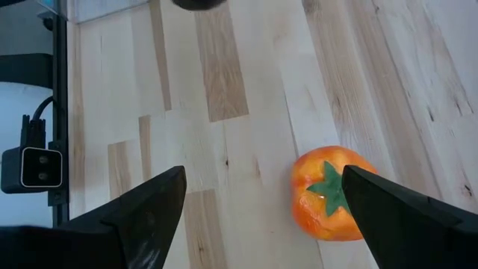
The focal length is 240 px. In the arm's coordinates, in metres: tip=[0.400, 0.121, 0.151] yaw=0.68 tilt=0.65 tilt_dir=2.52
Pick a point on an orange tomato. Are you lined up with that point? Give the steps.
Orange tomato: at (332, 228)
Going straight down, the gripper lands at: (280, 190)
Offset right in the picture: about 0.040 m
Offset up in the picture: about -0.031 m
Picture right, in the arm's axes = (cos(yaw), sin(yaw)) = (cos(0.68), sin(0.68)) = (0.778, 0.629)
Picture up, in the arm's axes = (-sin(yaw), cos(yaw)) = (-0.629, 0.778)
Move = offset right * picture right + offset up * picture up = 0.040 * (0.778, 0.629) + (-0.031) * (-0.629, 0.778) = (0.051, 0.001) m
Target = tip + move = (0.400, 0.121) + (0.051, 0.001) = (0.451, 0.122) m
Length of the move = sqrt(0.051^2 + 0.001^2) = 0.051 m
Lined up (within 0.02 m)? 0.051 >= 0.02, so no
